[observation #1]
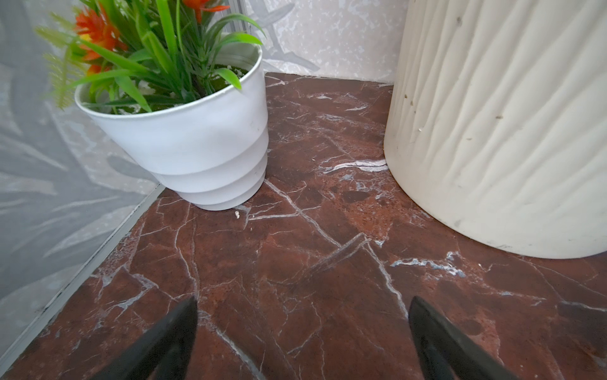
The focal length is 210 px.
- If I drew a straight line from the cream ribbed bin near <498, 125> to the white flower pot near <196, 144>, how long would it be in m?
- My estimate is 0.182 metres.
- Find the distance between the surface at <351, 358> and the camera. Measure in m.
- About 0.141 metres from the camera.
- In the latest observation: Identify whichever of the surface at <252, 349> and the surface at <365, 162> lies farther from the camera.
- The surface at <365, 162> is farther.
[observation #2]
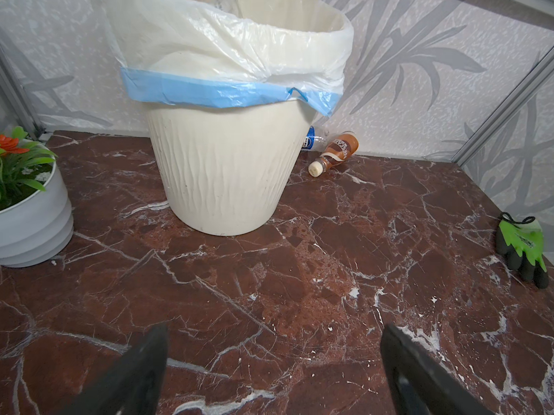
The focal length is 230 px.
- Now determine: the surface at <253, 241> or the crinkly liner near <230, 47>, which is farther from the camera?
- The surface at <253, 241> is the farther one.
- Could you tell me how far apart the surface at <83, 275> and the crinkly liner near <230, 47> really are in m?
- Roughly 0.337 metres.
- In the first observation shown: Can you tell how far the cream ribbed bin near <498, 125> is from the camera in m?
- 0.120 metres from the camera.
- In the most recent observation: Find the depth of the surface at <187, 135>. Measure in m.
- It's about 0.255 metres away.
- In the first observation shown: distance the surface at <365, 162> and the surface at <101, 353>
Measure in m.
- My estimate is 0.274 metres.
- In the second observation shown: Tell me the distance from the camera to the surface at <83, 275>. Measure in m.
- 0.317 metres, roughly.
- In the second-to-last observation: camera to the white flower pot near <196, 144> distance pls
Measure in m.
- About 0.140 metres.
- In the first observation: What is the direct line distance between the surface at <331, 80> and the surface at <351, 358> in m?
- They're about 0.361 metres apart.
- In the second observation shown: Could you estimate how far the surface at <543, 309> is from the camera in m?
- Around 0.476 metres.
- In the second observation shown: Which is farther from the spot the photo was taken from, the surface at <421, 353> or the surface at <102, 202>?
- It would be the surface at <102, 202>.
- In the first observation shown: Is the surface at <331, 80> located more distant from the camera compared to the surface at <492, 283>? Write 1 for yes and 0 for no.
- 1
